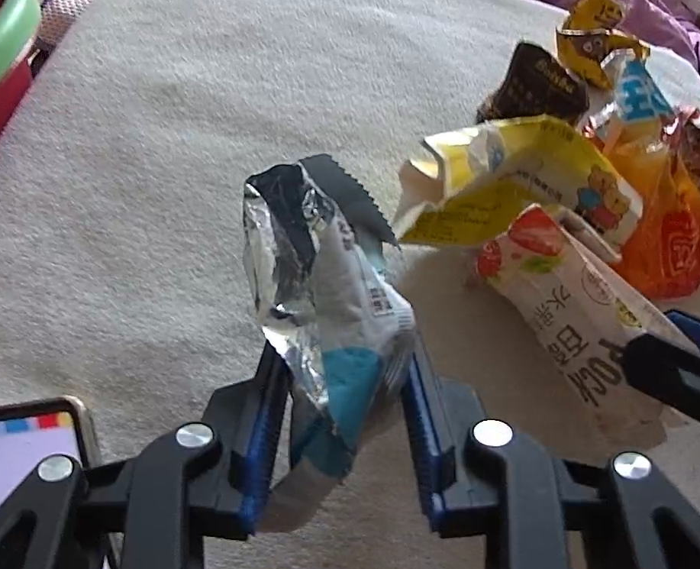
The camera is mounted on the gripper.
* **the spot at pixel (46, 326) z-depth:** 14.5cm.
* **the spot at pixel (329, 142) z-depth:** 20.7cm.
* **the spot at pixel (475, 251) z-depth:** 19.4cm.
* **the spot at pixel (562, 53)/the spot at pixel (613, 205) closer to camera:** The spot at pixel (613, 205).
* **the spot at pixel (671, 278) observed depth:** 19.3cm.
* **Distance (the spot at pixel (524, 95), the spot at pixel (475, 251)):** 9.1cm.
